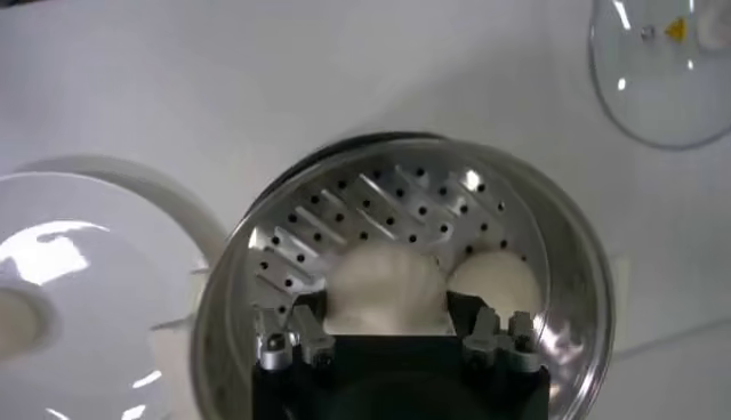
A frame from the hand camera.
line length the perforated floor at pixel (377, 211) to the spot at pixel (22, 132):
15 in
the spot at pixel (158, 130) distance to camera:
16 in
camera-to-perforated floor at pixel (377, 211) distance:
12 in
